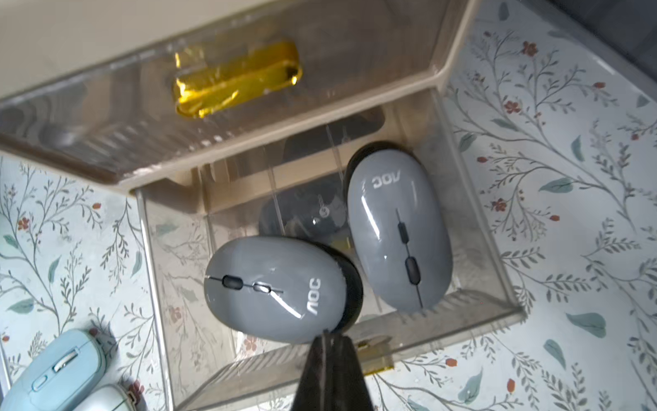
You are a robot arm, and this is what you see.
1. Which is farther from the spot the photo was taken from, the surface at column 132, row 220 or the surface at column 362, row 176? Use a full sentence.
Looking at the surface at column 132, row 220 and the surface at column 362, row 176, the one further back is the surface at column 132, row 220.
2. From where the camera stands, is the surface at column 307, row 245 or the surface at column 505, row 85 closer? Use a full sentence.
Comparing the surface at column 307, row 245 and the surface at column 505, row 85, the smaller distance from the camera belongs to the surface at column 307, row 245.
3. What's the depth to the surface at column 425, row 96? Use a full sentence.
The surface at column 425, row 96 is at a depth of 0.181 m.
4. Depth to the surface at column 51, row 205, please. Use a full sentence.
The z-distance from the camera to the surface at column 51, row 205 is 0.350 m.
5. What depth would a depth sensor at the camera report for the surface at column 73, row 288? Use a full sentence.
The distance between the lens and the surface at column 73, row 288 is 0.322 m.
